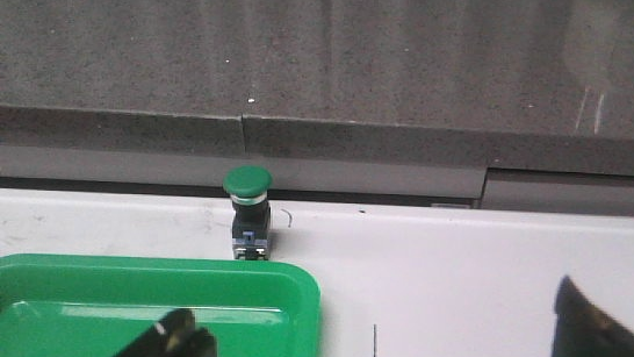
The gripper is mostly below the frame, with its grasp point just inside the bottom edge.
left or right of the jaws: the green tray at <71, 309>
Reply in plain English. To bring the tool in line with the green tray at <71, 309>, nudge it left.
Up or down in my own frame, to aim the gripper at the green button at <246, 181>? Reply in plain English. In gripper coordinates, pointing straight at the green button at <246, 181> requires the gripper to move down.
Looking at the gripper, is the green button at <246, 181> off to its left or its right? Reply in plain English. The side of the gripper that the green button at <246, 181> is on is the left.
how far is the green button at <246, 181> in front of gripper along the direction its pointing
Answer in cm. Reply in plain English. The forward distance from the fingertips along the approach axis to the green button at <246, 181> is 33.0 cm.
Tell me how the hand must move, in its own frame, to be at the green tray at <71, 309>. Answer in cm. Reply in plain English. In the end effector's own frame, reaching the green tray at <71, 309> takes a move of 22.9 cm left, 16.8 cm down and 27.7 cm forward.
